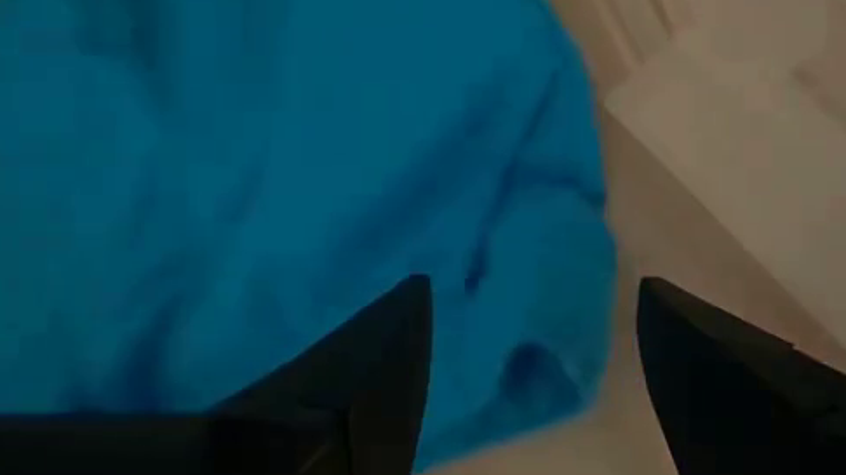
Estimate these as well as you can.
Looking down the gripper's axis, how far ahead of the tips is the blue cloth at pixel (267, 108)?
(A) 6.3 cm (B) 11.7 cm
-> B
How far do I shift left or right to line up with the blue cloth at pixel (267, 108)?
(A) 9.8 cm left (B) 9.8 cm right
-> A
